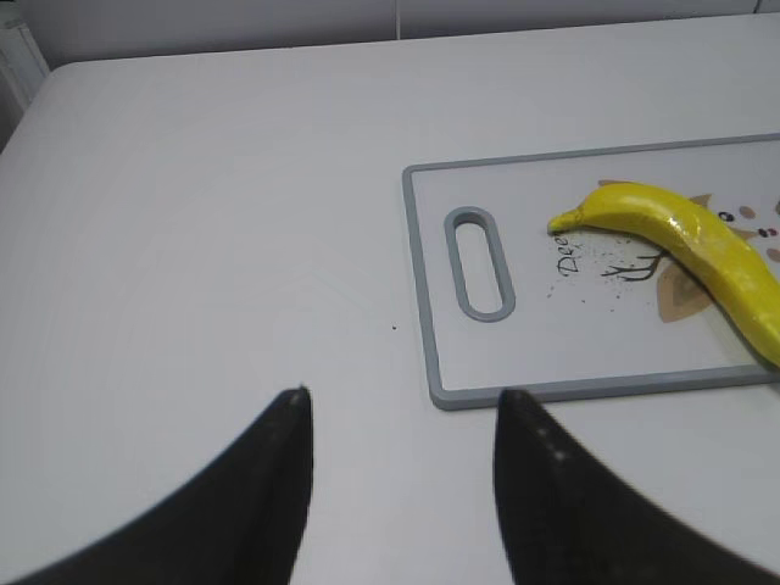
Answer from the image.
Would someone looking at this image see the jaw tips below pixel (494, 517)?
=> no
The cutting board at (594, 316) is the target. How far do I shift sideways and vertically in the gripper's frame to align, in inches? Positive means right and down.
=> [5.2, 3.7]
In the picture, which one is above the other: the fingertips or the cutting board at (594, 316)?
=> the cutting board at (594, 316)
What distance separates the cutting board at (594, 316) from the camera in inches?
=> 15.8
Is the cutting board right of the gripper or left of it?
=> right
